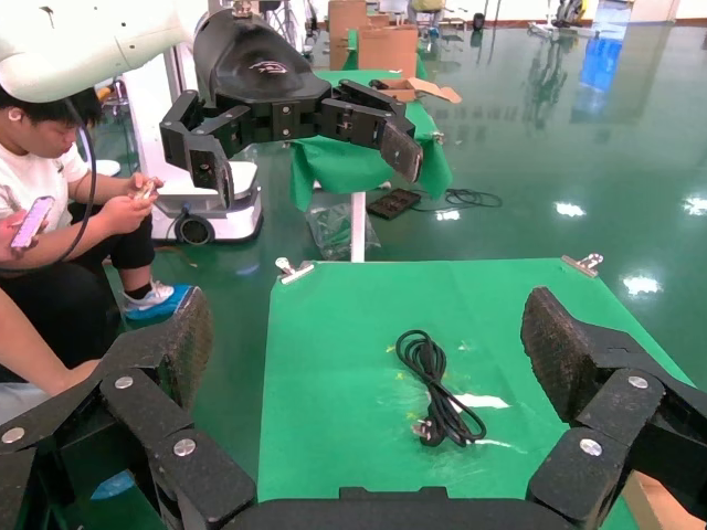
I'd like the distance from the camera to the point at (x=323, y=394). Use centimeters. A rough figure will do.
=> 67 cm
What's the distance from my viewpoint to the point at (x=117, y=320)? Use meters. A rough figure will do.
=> 1.77 m
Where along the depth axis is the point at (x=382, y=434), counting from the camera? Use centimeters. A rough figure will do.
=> 61 cm
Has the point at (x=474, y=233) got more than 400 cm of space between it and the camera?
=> nope
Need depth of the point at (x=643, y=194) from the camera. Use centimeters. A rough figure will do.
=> 298 cm
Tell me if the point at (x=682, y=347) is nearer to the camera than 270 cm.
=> yep
